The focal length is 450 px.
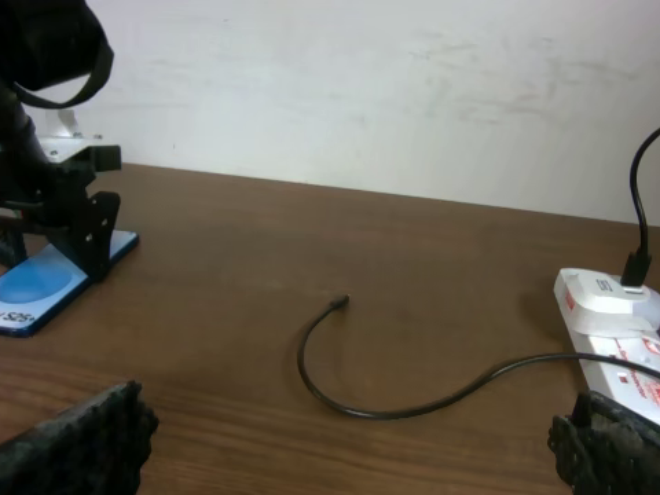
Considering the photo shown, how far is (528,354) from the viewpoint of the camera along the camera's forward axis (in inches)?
13.83

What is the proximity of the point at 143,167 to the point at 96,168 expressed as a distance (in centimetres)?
27.7

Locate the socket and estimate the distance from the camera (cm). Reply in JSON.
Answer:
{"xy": [634, 388], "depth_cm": 28.6}

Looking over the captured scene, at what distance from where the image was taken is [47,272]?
0.410 metres

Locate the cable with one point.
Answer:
[380,415]

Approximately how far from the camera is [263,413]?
0.297 m

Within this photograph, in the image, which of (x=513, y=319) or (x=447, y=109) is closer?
(x=513, y=319)

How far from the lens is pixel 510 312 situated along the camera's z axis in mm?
398

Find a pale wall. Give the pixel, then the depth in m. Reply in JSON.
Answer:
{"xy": [406, 83], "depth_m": 0.548}

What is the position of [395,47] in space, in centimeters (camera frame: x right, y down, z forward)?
(7.9, -24.1, 53.1)

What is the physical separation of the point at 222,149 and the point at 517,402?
504 millimetres

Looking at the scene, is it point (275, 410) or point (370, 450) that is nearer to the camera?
point (370, 450)

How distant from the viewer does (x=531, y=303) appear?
0.411 meters

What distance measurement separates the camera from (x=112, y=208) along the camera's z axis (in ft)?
1.281

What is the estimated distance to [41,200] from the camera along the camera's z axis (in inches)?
13.38

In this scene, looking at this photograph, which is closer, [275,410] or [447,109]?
[275,410]

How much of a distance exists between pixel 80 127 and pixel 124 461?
69.4 cm

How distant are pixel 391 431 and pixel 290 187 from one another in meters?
0.406

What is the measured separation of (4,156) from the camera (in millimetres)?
324

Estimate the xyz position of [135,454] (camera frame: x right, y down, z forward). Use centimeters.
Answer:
(-3.9, 4.2, 9.3)
